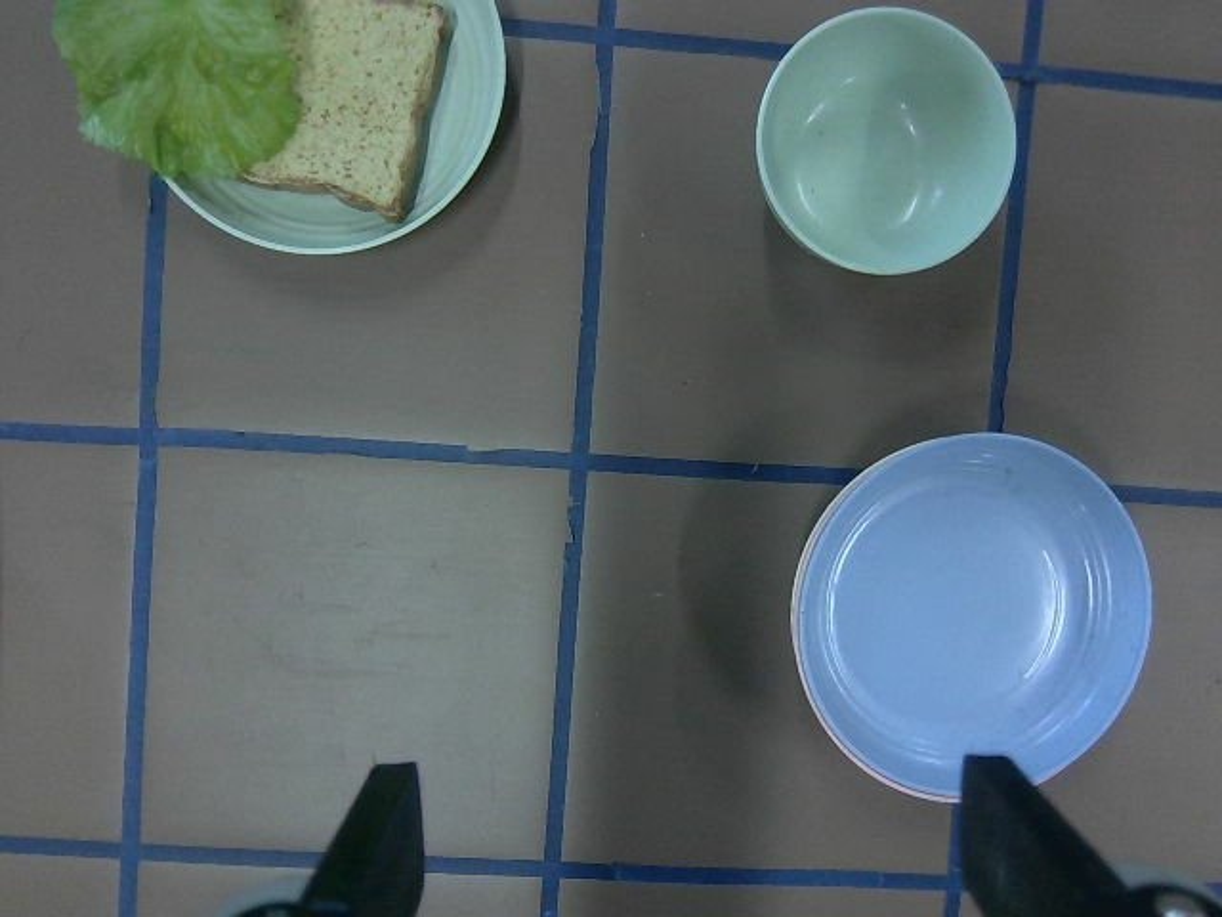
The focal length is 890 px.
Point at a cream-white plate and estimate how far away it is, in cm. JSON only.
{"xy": [287, 220], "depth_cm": 48.5}
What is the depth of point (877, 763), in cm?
49.4
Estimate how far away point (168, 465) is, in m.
0.499
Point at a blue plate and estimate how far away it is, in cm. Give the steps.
Location: (974, 583)
Opposite edges: (797, 651), (1148, 575)
Span in the image = sqrt((1148 - 797)^2 + (651 - 575)^2) = 359 px
True span: about 20.1 cm
Distance = focal length * true span / span in the image = 890 * 20.1 / 359 = 49.8 cm
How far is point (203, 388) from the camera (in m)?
0.498
